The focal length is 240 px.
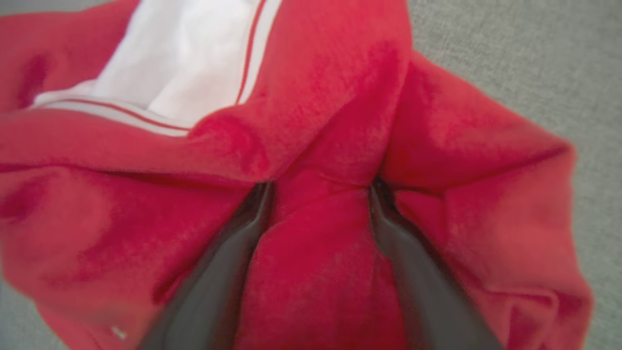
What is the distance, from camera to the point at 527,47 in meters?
0.083

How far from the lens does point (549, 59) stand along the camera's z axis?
7.9cm

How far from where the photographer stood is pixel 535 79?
0.081 m

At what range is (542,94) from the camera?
0.263 feet

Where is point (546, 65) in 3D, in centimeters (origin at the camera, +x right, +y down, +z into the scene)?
(8.3, -3.5, 7.9)

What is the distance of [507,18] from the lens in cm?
8.6

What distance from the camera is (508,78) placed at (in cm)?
8.4

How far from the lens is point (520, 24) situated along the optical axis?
0.276 ft

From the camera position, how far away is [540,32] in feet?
0.266

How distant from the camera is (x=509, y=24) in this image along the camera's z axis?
0.281ft
